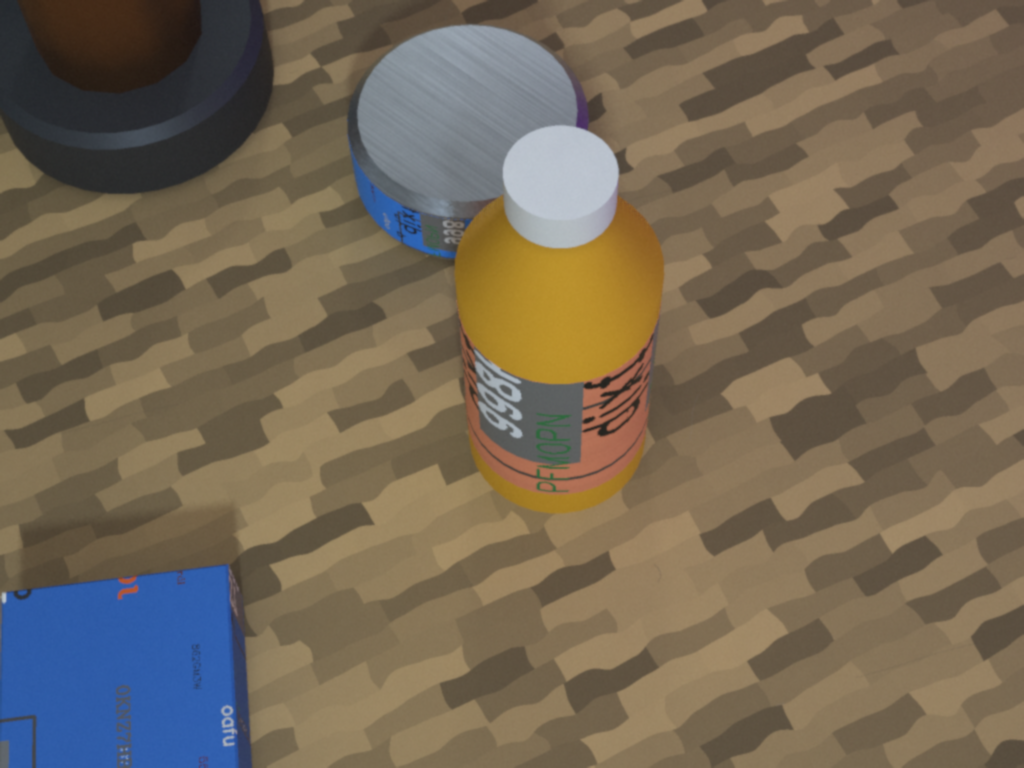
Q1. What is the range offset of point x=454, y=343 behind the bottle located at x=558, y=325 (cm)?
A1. 12.8 centimeters.

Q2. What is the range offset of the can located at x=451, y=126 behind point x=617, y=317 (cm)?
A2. 12.6 centimeters.

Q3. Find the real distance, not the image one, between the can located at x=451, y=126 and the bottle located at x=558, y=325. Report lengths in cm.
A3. 15.3 centimeters.

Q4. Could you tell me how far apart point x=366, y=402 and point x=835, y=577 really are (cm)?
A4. 16.7 centimeters.

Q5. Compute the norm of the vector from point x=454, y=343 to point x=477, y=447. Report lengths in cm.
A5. 5.3 centimeters.

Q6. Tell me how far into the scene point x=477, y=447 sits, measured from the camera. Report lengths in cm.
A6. 54.5 centimeters.

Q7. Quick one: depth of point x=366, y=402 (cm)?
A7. 57.4 centimeters.

